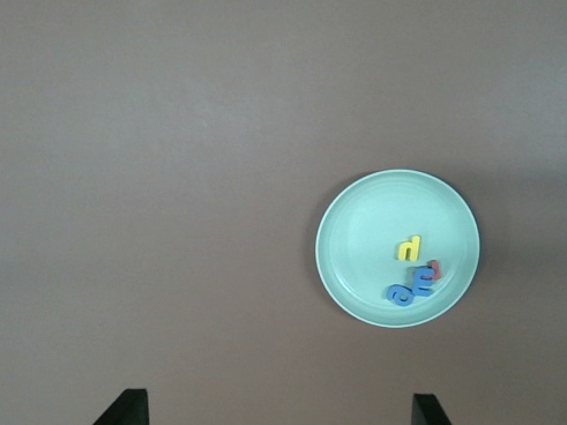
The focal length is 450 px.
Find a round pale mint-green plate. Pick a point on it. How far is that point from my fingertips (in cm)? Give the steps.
Where the fingertips would meet: at (281, 415), depth ~ 16.4 cm
Round pale mint-green plate: at (392, 206), depth ~ 56.2 cm
Forward = object depth - fingertip depth = 56.2 - 16.4 = 39.8 cm
Right of the fingertips ~ 11.4 cm
Down from the fingertips ~ -11.3 cm
Straight-line distance = sqrt(forward**2 + right**2 + down**2) = sqrt(39.8**2 + 11.4**2 + (-11.3)**2) = 42.9 cm
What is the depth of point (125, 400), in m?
0.139
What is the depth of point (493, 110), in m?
0.536
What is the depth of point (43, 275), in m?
0.611
